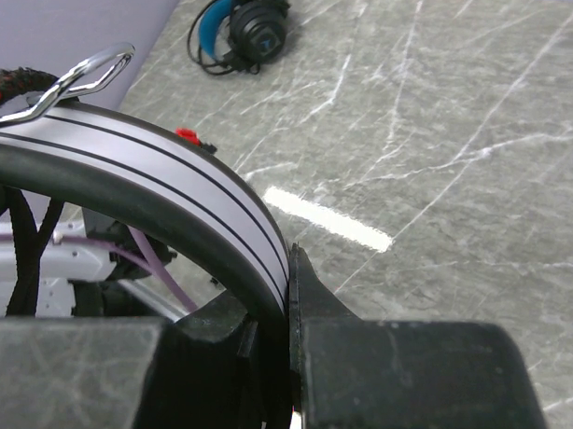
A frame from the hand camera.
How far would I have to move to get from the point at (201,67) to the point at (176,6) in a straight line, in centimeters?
21 centimeters
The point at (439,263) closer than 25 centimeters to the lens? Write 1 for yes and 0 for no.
0
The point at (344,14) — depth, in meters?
0.68 meters
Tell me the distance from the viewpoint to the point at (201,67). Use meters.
0.77 meters
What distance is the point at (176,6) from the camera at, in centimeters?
85 centimeters
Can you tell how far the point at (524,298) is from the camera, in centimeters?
47 centimeters
